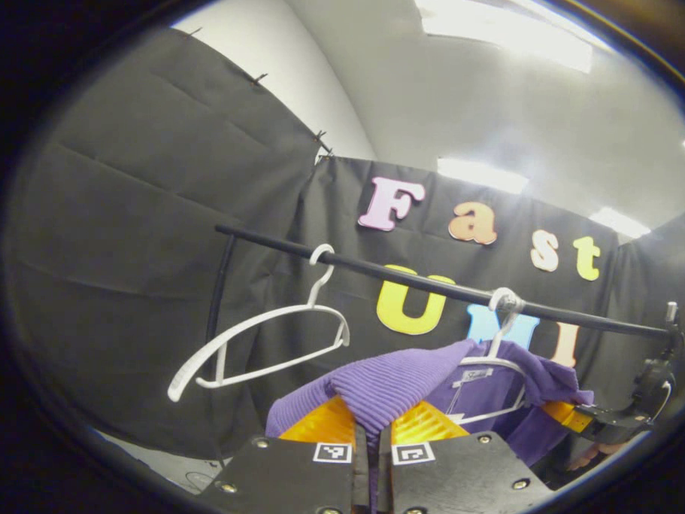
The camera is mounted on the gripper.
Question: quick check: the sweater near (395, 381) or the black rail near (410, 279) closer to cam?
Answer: The sweater

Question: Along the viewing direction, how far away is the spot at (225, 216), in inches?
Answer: 35.4 inches

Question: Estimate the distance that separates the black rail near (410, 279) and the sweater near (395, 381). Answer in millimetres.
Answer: 201 millimetres

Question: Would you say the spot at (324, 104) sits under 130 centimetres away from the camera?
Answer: No

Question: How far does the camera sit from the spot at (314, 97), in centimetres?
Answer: 160.4 centimetres

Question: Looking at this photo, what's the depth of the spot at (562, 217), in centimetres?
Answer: 89.1 centimetres

